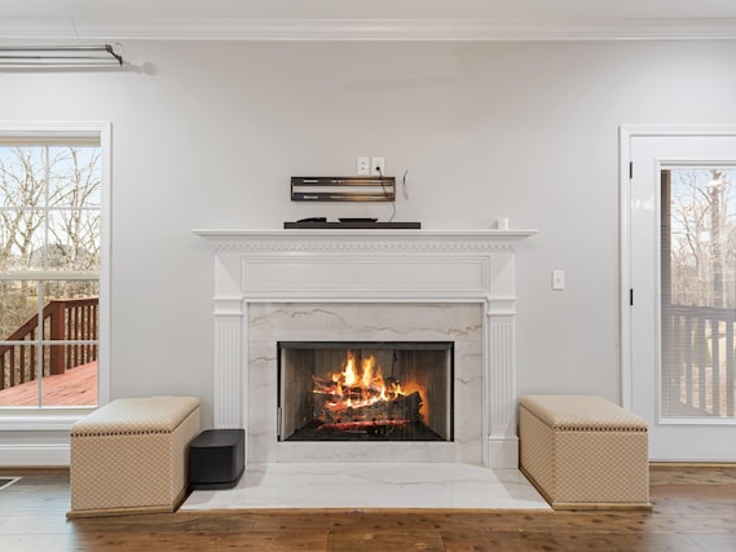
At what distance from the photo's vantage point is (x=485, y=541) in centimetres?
211

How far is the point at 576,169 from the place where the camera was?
9.79ft

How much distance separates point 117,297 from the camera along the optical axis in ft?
9.65

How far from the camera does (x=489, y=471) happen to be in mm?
2821

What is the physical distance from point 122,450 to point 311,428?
40.8 inches

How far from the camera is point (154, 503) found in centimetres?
235

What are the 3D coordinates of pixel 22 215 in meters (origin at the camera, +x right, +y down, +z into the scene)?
(-2.06, -0.36, 3.07)

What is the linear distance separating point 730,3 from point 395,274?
2.29m

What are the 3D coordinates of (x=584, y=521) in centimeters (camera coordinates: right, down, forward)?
(96, 109, 229)

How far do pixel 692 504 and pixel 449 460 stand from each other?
46.2 inches

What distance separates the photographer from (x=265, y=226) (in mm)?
2955

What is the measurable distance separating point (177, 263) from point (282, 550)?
1654 mm

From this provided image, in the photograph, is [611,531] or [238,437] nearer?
[611,531]

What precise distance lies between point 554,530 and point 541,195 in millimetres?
1742

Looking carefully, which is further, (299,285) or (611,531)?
(299,285)

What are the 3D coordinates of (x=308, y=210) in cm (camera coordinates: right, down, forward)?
(-34, -38, 296)

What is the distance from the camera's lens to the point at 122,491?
7.68ft

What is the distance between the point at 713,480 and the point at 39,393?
381cm

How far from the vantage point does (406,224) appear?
112 inches

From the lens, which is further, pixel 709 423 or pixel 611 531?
pixel 709 423

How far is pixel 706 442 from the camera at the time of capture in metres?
2.98
